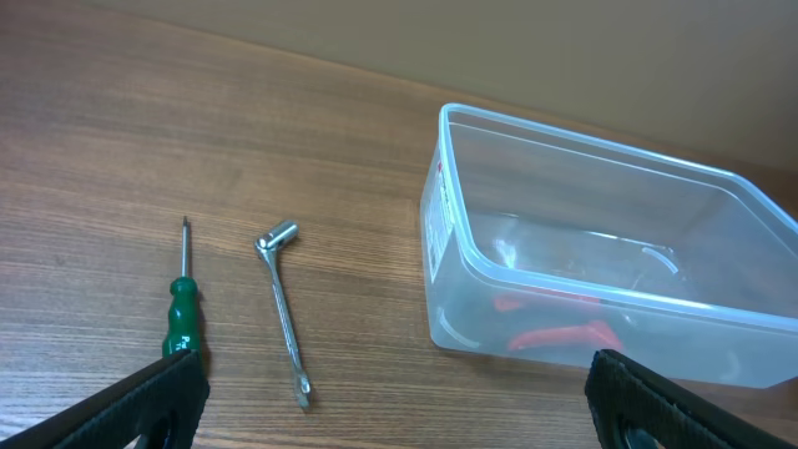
To move the metal wrench near column 276, row 238 farther from the frame's centre, would a right or left pan of the camera help?
=> Right.
Which way should the wrist camera pan, left or right, to push the screwdriver near column 181, row 338 out of the image soonest?
=> Right.
Is there more horizontal room between the metal wrench near column 276, row 238 and the right edge of the photo than between it and the left edge?
=> Yes.
